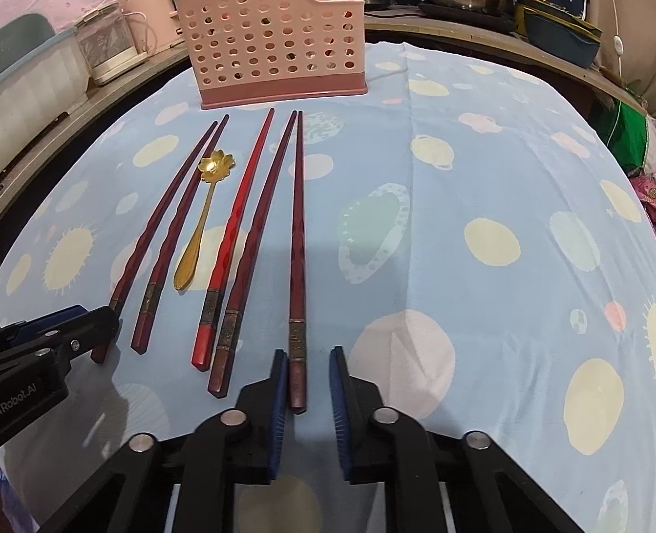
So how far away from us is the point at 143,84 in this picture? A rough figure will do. 42 centimeters
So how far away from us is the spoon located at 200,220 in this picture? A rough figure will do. 18 centimeters
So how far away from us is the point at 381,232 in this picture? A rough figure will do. 16 centimeters
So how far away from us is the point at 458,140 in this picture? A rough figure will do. 21 centimeters
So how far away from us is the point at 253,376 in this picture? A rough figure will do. 12 centimeters
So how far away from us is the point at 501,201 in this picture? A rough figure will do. 17 centimeters
